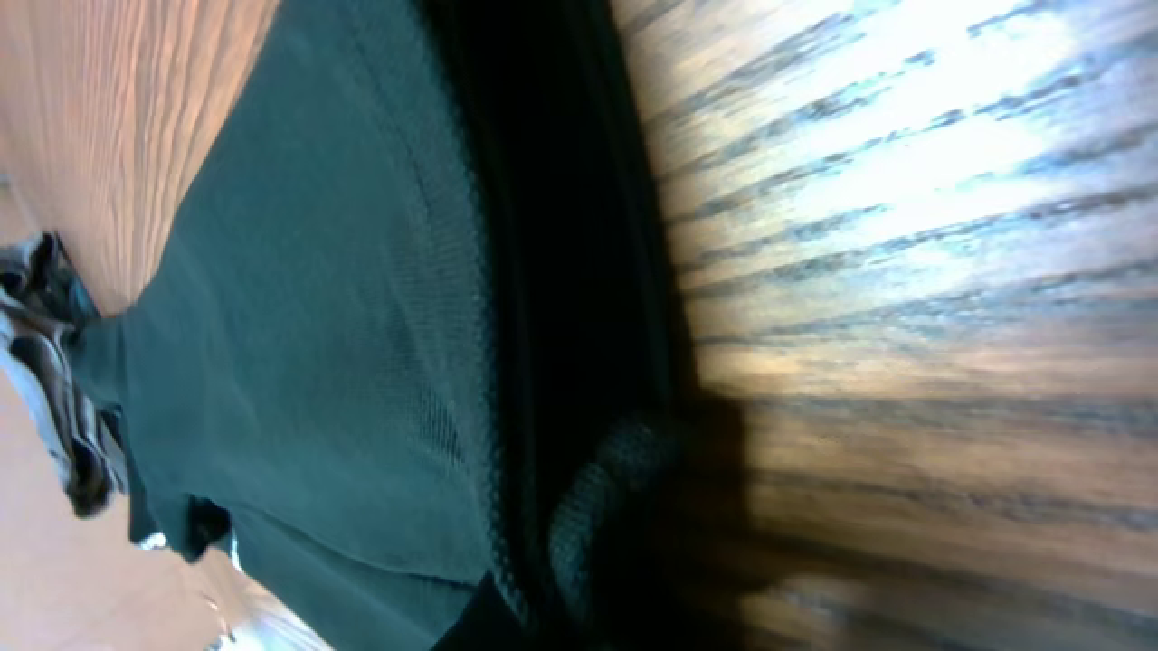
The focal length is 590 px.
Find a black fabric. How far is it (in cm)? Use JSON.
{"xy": [380, 362], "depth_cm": 11.5}
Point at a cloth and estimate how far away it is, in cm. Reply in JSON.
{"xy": [46, 306], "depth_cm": 60.3}
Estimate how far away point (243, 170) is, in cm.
13.9
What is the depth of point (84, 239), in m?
0.468
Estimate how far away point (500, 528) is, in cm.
7.2
